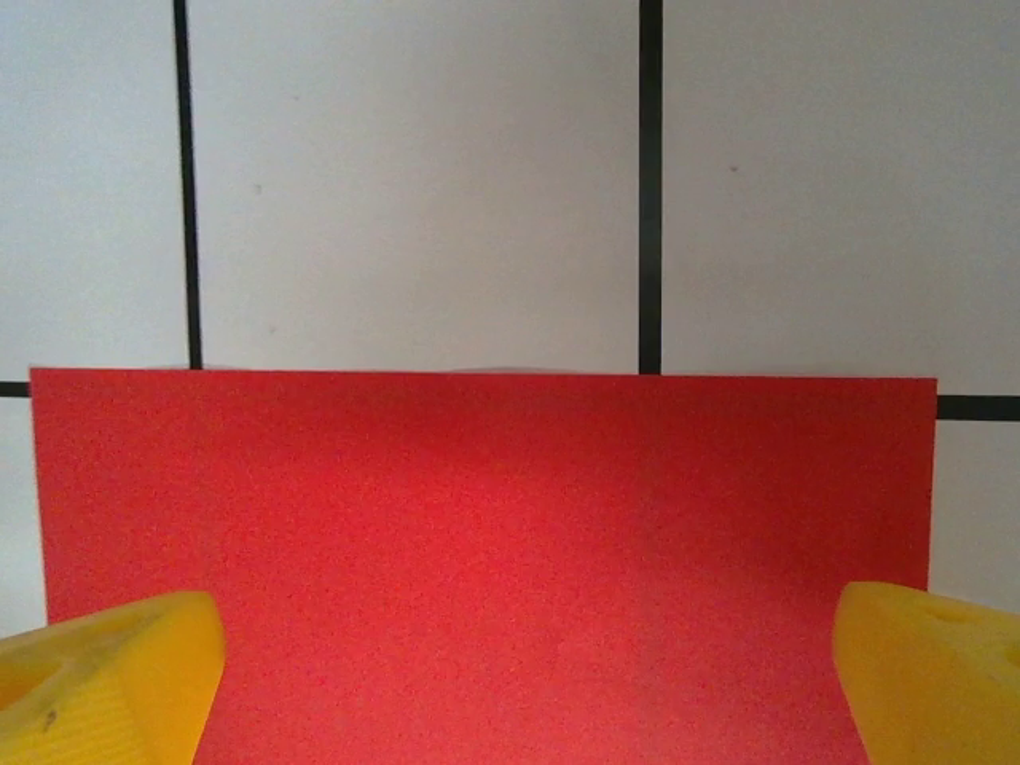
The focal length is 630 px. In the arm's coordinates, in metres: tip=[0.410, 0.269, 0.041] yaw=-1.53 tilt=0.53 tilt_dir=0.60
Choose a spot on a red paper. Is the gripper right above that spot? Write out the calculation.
Red paper: at (458, 566)
Where the gripper would land: (565, 566)
Offset right in the image ≈ -0.021 m
Offset up in the image ≈ -0.002 m
Image right, in the arm's axes = (cos(yaw), sin(yaw)) = (cos(-1.53), sin(-1.53)) = (0.041, -0.999)
Image up, in the arm's axes = (-sin(yaw), cos(yaw)) = (0.999, 0.041)
Move = offset right * image right + offset up * image up = -0.021 * (0.041, -0.999) + (-0.002) * (0.999, 0.041) = (-0.003, 0.021) m
New position = tip + move = (0.410, 0.269) + (-0.003, 0.021) = (0.407, 0.290) m
Distance to move = sqrt((-0.003)^2 + 0.021^2) = 0.021 m
Lined up (within 0.02 m)? 0.021 >= 0.02, so no
